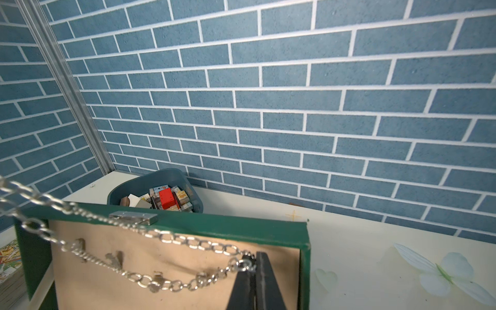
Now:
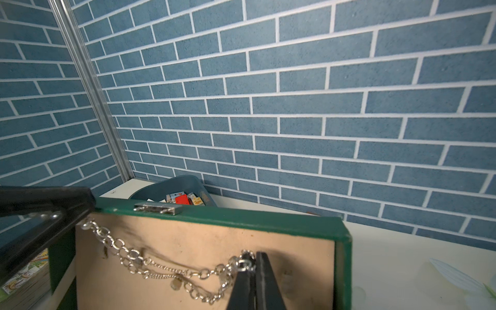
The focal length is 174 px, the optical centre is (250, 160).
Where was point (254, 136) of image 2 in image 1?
[238, 129]
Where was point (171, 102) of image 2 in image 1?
[151, 93]
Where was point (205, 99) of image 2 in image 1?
[187, 91]
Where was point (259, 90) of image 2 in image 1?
[242, 83]
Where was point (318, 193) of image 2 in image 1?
[299, 185]
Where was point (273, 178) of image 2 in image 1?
[257, 171]
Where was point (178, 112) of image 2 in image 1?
[158, 103]
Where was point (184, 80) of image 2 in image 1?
[164, 70]
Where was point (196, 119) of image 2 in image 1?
[178, 111]
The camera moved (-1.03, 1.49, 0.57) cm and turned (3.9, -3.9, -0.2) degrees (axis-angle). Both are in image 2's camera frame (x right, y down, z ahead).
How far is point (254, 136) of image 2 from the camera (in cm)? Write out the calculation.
In image 1: (238, 129)
Lens distortion: small
Corrected for the turn = (238, 129) rotated by (-3.9, 3.9, 0.2) degrees = (250, 141)
Disparity in y = 141 - 136 = 5 px, too small to triangulate
Estimated depth: about 42.4 cm
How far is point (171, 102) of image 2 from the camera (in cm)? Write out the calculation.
In image 1: (151, 93)
Lens distortion: small
Corrected for the turn = (151, 93) rotated by (-3.9, 3.9, 0.2) degrees = (168, 108)
Disparity in y = 108 - 102 = 6 px, too small to triangulate
Estimated depth: about 49.0 cm
